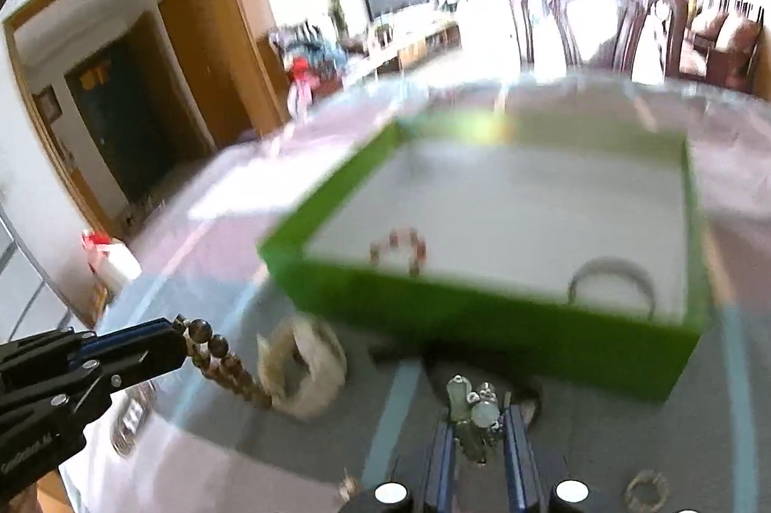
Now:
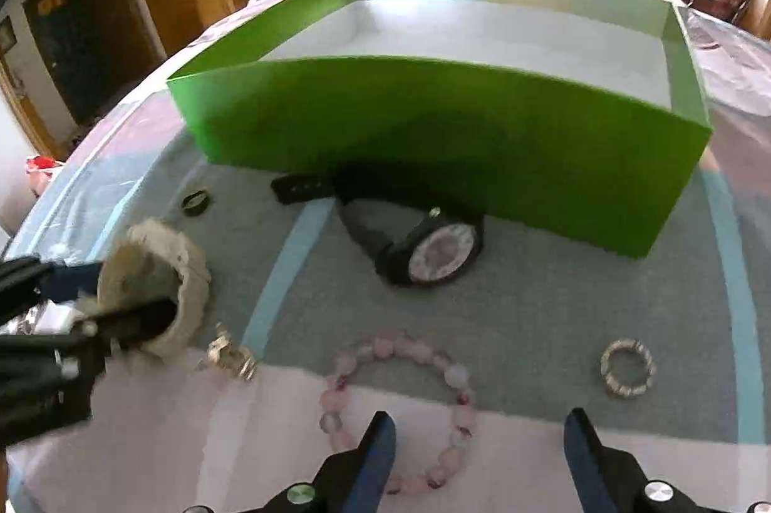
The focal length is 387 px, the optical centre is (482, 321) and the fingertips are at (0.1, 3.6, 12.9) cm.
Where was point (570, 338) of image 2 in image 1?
[606, 475]
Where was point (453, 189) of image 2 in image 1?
[517, 362]
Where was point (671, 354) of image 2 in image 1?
[682, 477]
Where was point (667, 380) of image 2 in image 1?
[678, 497]
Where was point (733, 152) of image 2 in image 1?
[746, 270]
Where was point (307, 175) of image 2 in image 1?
[397, 350]
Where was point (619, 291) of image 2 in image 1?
[644, 432]
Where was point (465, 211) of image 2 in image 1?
[528, 388]
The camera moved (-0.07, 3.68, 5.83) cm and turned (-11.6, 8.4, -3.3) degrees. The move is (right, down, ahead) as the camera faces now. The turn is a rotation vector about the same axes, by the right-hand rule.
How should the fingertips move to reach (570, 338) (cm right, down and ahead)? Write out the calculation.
Match in image 1: (606, 475)
Lens distortion: too large to triangulate
Depth ≈ 14.2 cm
Right of the camera = (x - centre x) × depth / focal length = (570 - 482) × 14.2 / 387 = 3.2 cm
Down from the camera = (y - centre y) × depth / focal length = (338 - 321) × 14.2 / 387 = 0.6 cm
From the fingertips = (right, down, depth) - fingertips = (3.2, 0.6, 14.2) - (0.1, 3.6, 12.9) = (3.1, -3.0, 1.3) cm
If I closed now, would that point be between the fingertips? no
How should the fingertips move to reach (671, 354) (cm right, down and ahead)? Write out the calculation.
Match in image 1: (682, 477)
Lens distortion: too large to triangulate
Depth ≈ 13.9 cm
Right of the camera ≈ 7.5 cm
Down from the camera ≈ 1.3 cm
From the fingertips = (right, down, depth) - fingertips = (7.5, 1.3, 13.9) - (0.1, 3.6, 12.9) = (7.4, -2.3, 1.0) cm
If I closed now, would that point be between the fingertips? no
